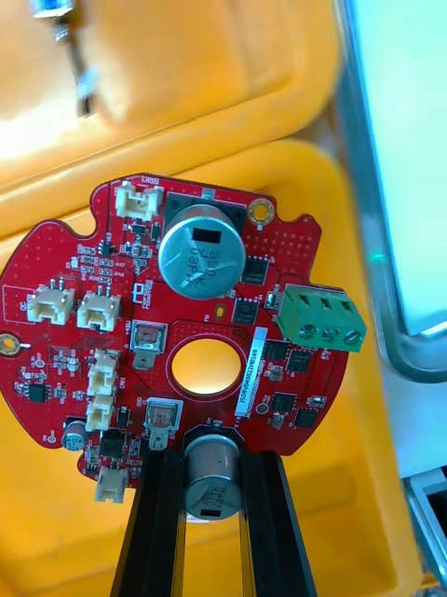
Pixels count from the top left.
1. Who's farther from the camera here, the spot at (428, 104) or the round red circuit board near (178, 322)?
The spot at (428, 104)
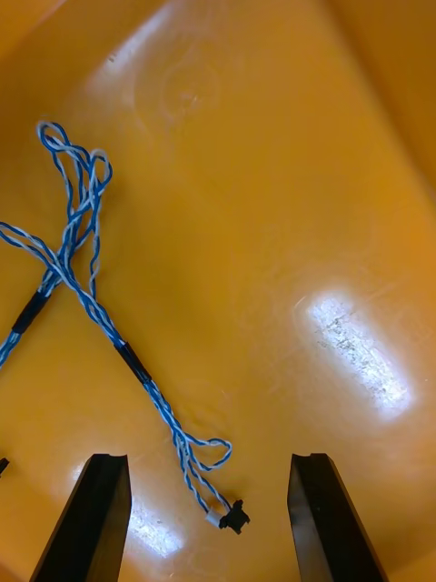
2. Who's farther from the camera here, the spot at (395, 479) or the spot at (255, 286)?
The spot at (395, 479)
